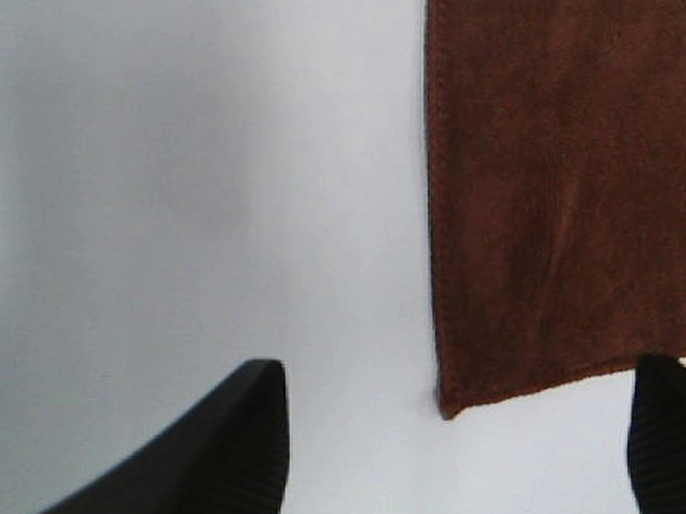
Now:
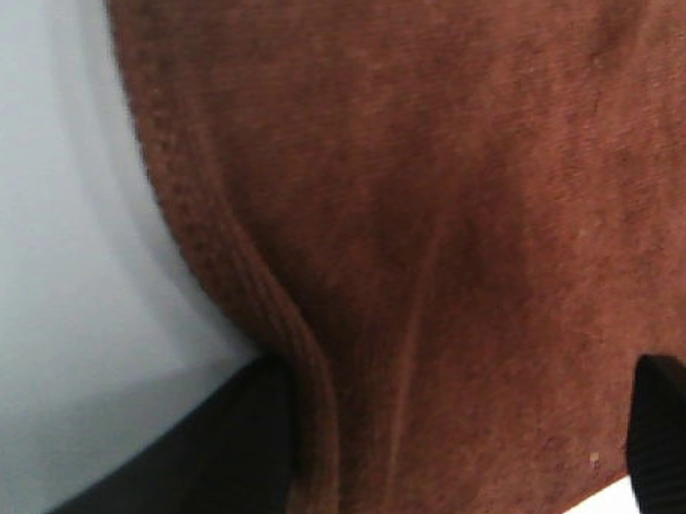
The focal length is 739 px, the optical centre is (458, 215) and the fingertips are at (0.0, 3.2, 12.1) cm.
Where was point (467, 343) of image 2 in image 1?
[612, 202]
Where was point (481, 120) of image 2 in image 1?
[631, 50]
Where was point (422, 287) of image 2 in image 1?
[585, 155]
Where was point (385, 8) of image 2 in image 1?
out of view
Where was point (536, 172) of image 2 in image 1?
[668, 95]
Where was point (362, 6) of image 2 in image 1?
out of view
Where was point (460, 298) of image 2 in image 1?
[610, 167]
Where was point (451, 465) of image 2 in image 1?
[595, 285]
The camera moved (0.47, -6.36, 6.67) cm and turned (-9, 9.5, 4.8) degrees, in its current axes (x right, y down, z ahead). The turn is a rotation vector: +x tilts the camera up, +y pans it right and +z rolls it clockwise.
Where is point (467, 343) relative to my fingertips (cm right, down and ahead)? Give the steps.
In image 1: (612, 202)
Lens distortion: small
Without the rotation = (612, 202) rotated by (9, -9.5, -4.8) degrees = (482, 78)
Parallax in y = 78 - 343 = -265 px
Pixels from centre = 78 - 215 = -137 px
Depth = (focal length × move down - pixels from centre × move ahead) / parallax = (739 × (-6.36) - (-137) × 6.67) / (-265) = (-4700.04 - (-913.79)) / (-265) = -3786.25 / (-265) = 14.3 cm
Right of the camera = (x - centre x) × depth / focal length = (467 - 458) × 14.3 / 739 = 0.2 cm
Down from the camera = (y - centre y) × depth / focal length = (343 - 215) × 14.3 / 739 = 2.5 cm
Offset = (right, down, depth) - fingertips = (0.2, 2.5, 14.3) - (0.0, 3.2, 12.1) = (0.2, -0.7, 2.2) cm
Would closing now pinch that exact spot? no
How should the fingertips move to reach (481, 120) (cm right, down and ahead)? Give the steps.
In image 1: (631, 50)
Lens distortion: small
Without the rotation = (631, 50) rotated by (9, -9.5, -4.8) degrees = (491, -81)
Parallax in y = -81 - 120 = -201 px
Pixels from centre = -81 - 215 = -296 px
Depth = (focal length × move down - pixels from centre × move ahead) / parallax = (739 × (-6.36) - (-296) × 6.67) / (-201) = (-4700.04 - (-1974.32)) / (-201) = -2725.72 / (-201) = 13.6 cm
Right of the camera = (x - centre x) × depth / focal length = (481 - 458) × 13.6 / 739 = 0.4 cm
Down from the camera = (y - centre y) × depth / focal length = (120 - 215) × 13.6 / 739 = -1.7 cm
Offset = (right, down, depth) - fingertips = (0.4, -1.7, 13.6) - (0.0, 3.2, 12.1) = (0.4, -4.9, 1.5) cm
Would closing now pinch that exact spot? no
